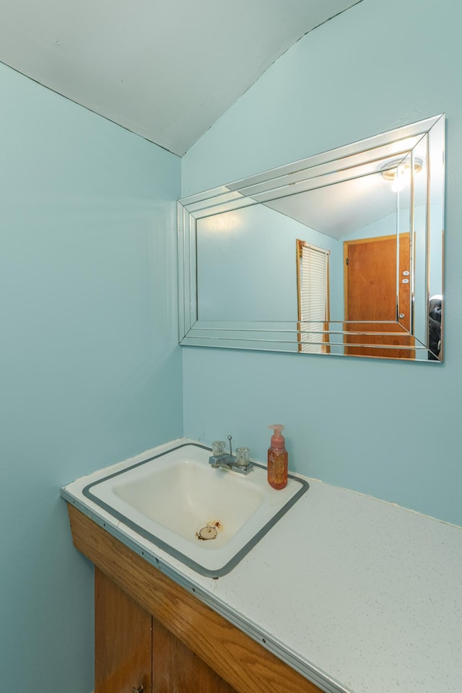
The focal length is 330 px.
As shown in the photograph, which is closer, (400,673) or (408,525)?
(400,673)

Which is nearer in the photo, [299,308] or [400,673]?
[400,673]

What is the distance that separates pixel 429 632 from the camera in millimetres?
542

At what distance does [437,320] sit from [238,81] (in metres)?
0.96

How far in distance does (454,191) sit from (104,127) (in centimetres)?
104

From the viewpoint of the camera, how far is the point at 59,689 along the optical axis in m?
1.03

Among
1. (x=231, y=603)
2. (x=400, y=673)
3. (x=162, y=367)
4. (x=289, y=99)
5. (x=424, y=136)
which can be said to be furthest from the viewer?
(x=162, y=367)

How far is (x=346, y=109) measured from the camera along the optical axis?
90 cm

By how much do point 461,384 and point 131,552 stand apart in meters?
0.89

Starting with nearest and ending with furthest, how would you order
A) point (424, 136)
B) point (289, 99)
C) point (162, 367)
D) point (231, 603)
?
point (231, 603)
point (424, 136)
point (289, 99)
point (162, 367)

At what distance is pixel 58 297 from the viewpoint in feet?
3.19

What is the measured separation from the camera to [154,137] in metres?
1.20

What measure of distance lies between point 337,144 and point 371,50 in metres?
0.22

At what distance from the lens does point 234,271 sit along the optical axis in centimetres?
120

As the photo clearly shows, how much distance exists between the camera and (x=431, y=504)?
0.84 m

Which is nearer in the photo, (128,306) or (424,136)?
(424,136)

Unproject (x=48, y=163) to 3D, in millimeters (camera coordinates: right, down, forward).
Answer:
(-522, -524, 938)

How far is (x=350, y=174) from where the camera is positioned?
0.91 metres

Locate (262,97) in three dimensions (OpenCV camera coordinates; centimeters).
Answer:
(10, -81, 106)

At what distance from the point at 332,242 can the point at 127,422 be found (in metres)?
0.92

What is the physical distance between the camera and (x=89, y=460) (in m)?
1.08

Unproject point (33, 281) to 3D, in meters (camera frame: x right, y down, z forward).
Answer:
(-0.55, -0.18, 0.92)

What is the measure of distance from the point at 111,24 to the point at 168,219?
1.86 ft
